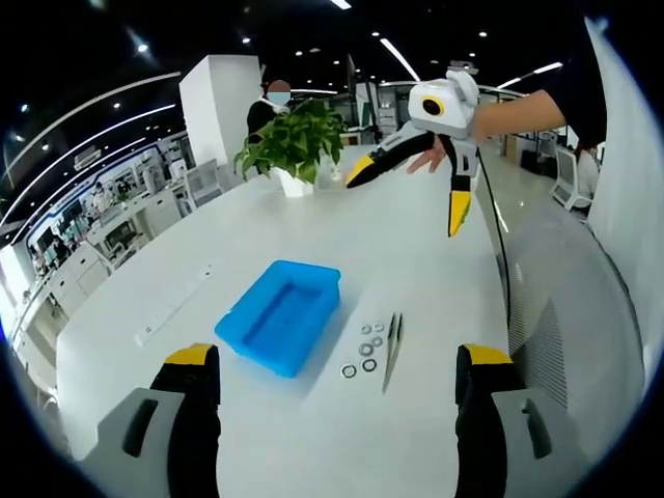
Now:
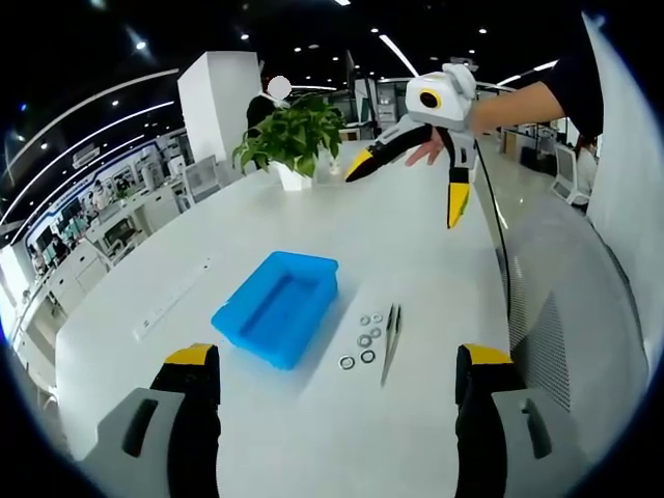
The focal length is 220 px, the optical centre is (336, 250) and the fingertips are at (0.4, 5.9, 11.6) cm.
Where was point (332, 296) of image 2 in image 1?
[334, 305]
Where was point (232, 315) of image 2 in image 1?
[236, 324]
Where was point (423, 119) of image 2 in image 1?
[426, 127]
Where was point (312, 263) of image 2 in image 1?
[315, 272]
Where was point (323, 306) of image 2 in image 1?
[324, 315]
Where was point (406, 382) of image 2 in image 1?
[407, 389]
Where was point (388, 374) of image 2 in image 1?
[389, 382]
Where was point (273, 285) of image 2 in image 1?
[275, 294]
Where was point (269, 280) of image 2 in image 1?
[271, 289]
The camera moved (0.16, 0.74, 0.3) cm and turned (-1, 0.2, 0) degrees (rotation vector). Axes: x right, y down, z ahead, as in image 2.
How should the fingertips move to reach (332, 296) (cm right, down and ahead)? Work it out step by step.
Same point in image 1: (334, 305)
Lens distortion: small
With the camera's turn undone = (334, 305) rotated by (1, -0.2, 0) degrees = (333, 301)
Shift in y = 301 − 296 = 5 px, too small to triangulate
Depth ≈ 31.9 cm
Right of the camera = (x − centre x) × depth ÷ focal length = (332 − 336) × 31.9 ÷ 220 = -0.6 cm
Down from the camera = (y − centre y) × depth ÷ focal length = (296 − 250) × 31.9 ÷ 220 = 6.7 cm
Offset = (right, down, depth) − fingertips = (-0.6, 6.7, 31.9) − (0.4, 5.9, 11.6) = (-1.0, 0.8, 20.3) cm
Would closing now pinch that exact spot? no
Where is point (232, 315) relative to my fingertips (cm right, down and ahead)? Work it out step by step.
Same point in image 1: (236, 324)
Lens distortion: too large to triangulate
Depth ≈ 27.9 cm
Right of the camera ≈ -14.8 cm
Down from the camera ≈ 9.4 cm
Offset = (right, down, depth) − fingertips = (-14.8, 9.4, 27.9) − (0.4, 5.9, 11.6) = (-15.2, 3.5, 16.3) cm
Would closing now pinch that exact spot? no
